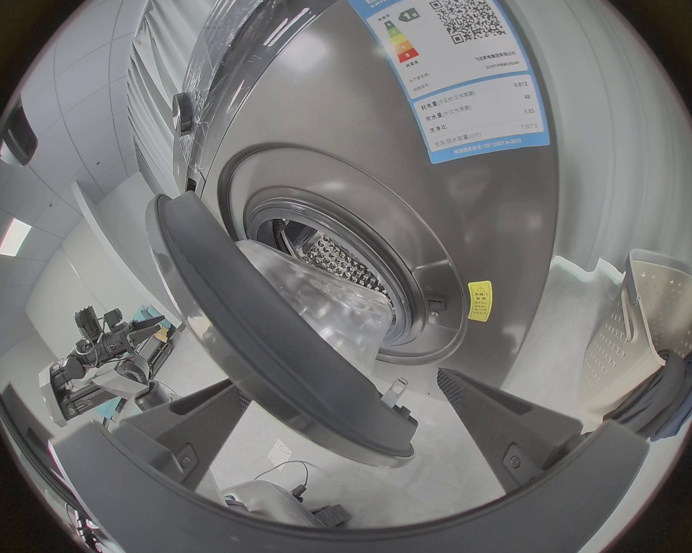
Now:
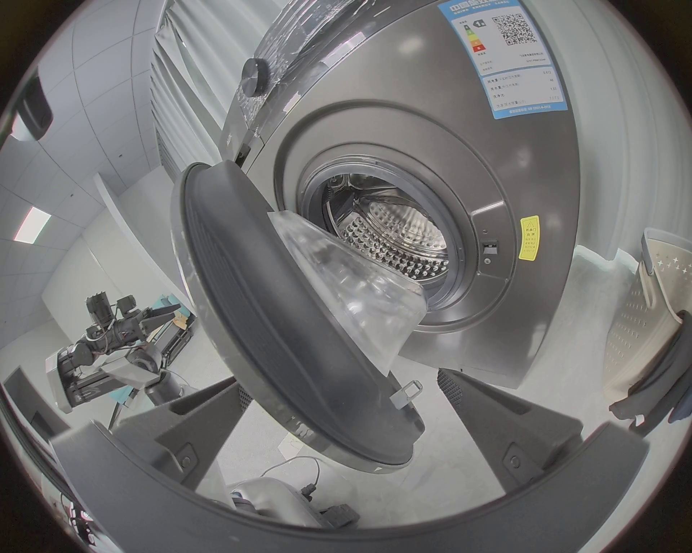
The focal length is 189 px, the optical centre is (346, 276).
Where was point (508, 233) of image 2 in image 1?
[455, 291]
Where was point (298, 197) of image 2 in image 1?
[246, 232]
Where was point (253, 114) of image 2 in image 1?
[189, 151]
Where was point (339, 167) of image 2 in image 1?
[274, 211]
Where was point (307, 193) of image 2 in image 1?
[252, 230]
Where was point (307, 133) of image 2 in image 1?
[239, 173]
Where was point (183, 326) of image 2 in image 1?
[164, 339]
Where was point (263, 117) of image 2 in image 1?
[198, 154]
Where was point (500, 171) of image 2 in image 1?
[443, 229]
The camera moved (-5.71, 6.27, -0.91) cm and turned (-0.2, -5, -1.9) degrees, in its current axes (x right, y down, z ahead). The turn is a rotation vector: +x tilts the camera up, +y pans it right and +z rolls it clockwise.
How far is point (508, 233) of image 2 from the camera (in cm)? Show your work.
In image 1: (455, 291)
Lens distortion: too large to triangulate
Estimated depth ≈ 15.7 cm
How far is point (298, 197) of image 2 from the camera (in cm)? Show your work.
In image 1: (246, 232)
Lens distortion: too large to triangulate
Estimated depth ≈ 33.7 cm
